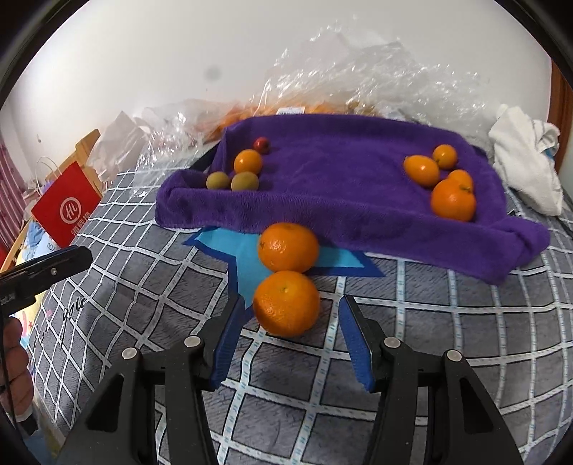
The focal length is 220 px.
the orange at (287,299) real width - 4cm
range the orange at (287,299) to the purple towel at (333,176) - 15cm
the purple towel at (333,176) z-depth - 22cm
